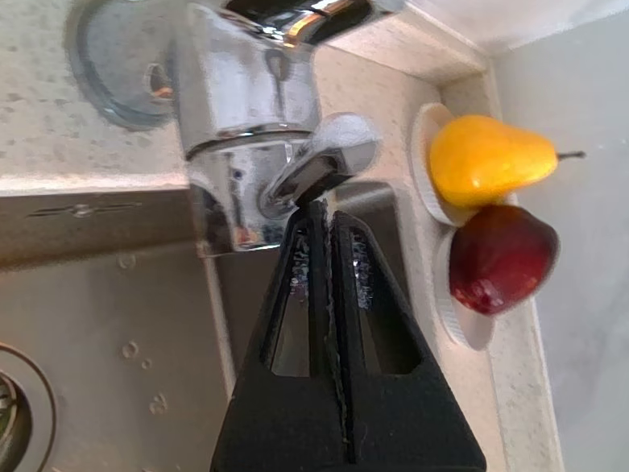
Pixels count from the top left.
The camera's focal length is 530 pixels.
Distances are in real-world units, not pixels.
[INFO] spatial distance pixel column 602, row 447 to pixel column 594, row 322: 4.2 in
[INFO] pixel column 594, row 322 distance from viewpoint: 17.7 in
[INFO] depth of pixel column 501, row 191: 16.0 in
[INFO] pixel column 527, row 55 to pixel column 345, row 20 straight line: 14.5 in
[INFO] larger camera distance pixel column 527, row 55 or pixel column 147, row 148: pixel column 527, row 55
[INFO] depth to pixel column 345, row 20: 5.9 in
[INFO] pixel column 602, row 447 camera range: 18.0 in
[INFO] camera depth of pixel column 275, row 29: 5.9 in
